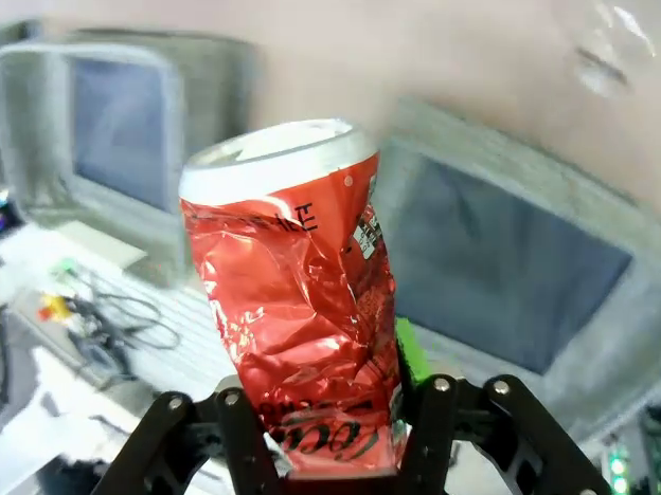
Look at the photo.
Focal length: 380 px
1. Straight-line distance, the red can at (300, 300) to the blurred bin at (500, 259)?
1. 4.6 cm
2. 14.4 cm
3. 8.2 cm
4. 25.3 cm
4.
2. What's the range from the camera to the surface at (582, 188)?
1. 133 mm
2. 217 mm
2.
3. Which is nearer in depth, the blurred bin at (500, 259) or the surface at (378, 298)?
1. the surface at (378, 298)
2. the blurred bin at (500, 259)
1.
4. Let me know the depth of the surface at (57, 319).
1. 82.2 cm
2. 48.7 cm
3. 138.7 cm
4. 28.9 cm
1.
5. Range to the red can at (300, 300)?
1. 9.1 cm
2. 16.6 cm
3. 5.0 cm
1.
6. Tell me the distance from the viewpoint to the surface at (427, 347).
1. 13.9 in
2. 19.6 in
1.
